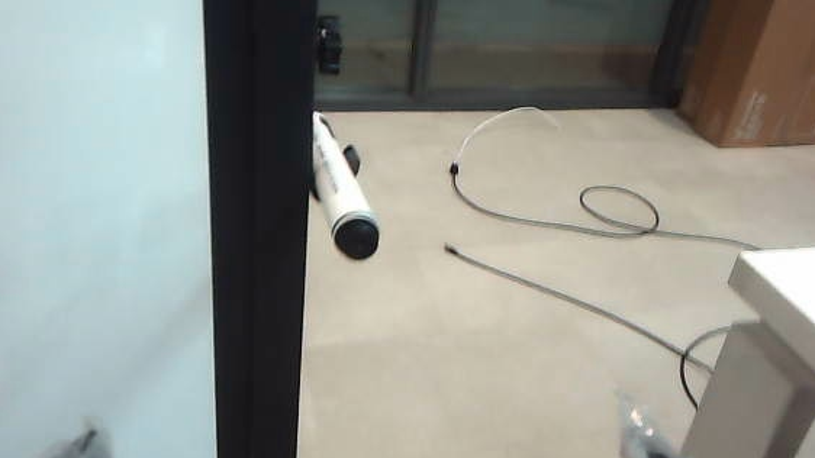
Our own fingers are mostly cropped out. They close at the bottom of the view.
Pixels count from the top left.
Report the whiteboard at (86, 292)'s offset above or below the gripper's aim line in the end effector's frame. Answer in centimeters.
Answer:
Move 9.2 cm down.
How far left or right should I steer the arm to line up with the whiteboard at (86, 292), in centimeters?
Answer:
Best guess: 12.7 cm to the left.
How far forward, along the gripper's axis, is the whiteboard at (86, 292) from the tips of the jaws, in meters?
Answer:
0.135 m in the pointing direction.
